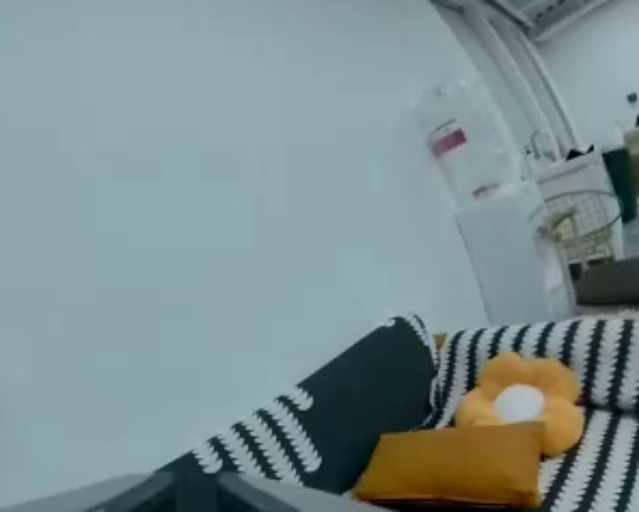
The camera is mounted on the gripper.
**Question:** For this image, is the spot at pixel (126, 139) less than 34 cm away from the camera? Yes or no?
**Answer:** no

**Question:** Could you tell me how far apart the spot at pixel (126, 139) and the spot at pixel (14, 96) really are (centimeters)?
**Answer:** Looks like 32.5 cm.

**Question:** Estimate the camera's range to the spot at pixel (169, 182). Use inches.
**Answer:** Estimated at 29.6 in.

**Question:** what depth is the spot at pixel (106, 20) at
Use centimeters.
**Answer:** Roughly 77.0 cm.

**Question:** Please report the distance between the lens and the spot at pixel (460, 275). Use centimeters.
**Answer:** Around 141.6 cm.

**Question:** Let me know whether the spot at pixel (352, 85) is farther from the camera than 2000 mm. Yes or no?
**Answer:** no

